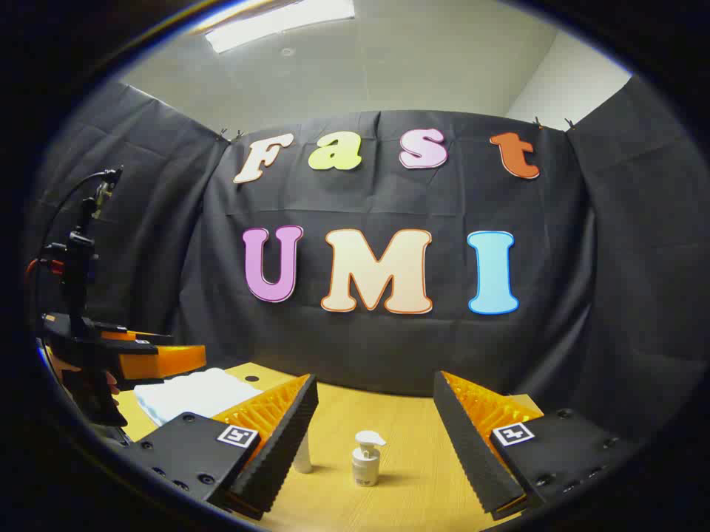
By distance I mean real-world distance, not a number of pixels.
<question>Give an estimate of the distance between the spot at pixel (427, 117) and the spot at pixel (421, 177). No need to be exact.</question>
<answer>About 48 centimeters</answer>
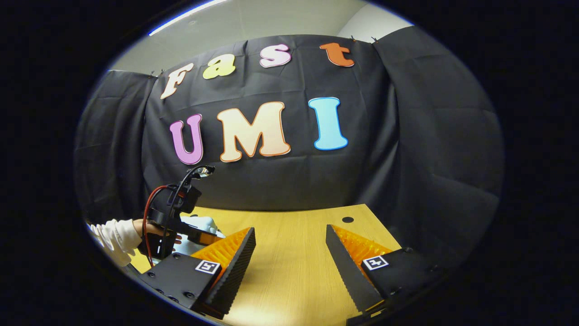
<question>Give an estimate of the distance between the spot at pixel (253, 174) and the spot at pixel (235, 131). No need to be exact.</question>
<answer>About 28 centimeters</answer>
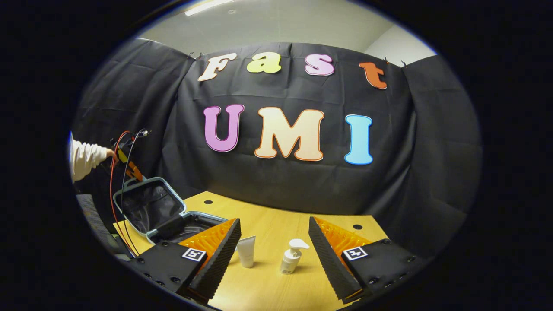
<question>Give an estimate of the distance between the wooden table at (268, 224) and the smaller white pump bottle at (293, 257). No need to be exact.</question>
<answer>About 36 centimeters</answer>
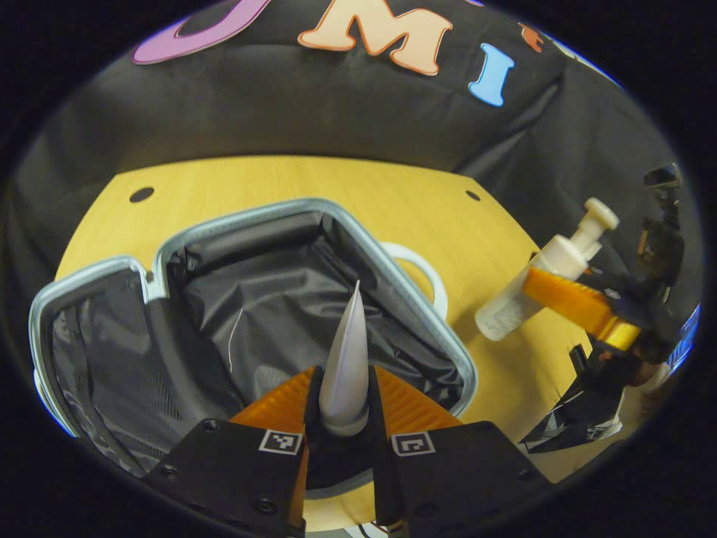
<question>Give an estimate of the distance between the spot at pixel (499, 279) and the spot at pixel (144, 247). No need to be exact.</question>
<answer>About 60 centimeters</answer>
